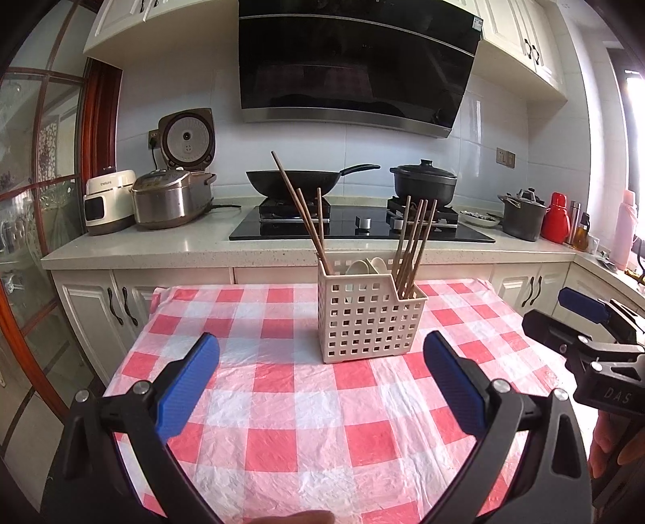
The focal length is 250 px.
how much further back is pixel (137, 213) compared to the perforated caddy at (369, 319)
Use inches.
12.6 in
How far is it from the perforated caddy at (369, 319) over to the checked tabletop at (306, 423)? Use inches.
6.2 in
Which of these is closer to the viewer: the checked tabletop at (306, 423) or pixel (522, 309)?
the checked tabletop at (306, 423)
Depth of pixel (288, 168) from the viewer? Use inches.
39.6 in
